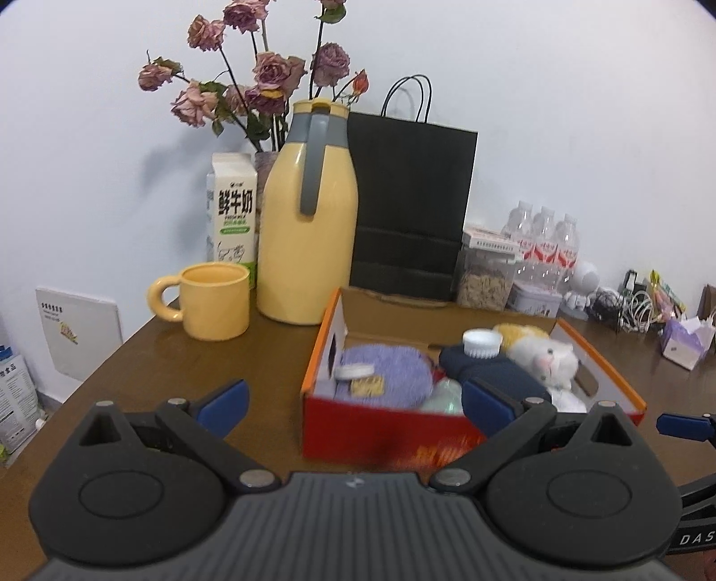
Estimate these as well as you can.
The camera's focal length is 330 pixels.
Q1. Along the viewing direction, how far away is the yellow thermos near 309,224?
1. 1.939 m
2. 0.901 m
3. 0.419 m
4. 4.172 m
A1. 3

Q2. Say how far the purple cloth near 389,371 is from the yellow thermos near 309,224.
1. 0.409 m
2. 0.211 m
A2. 2

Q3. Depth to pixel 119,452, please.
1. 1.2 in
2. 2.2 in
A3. 2

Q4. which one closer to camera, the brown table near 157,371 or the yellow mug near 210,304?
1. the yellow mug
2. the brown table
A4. 2

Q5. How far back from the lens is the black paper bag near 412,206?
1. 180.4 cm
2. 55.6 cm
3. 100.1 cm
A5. 2

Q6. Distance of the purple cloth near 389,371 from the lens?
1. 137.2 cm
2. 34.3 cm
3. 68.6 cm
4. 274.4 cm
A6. 2

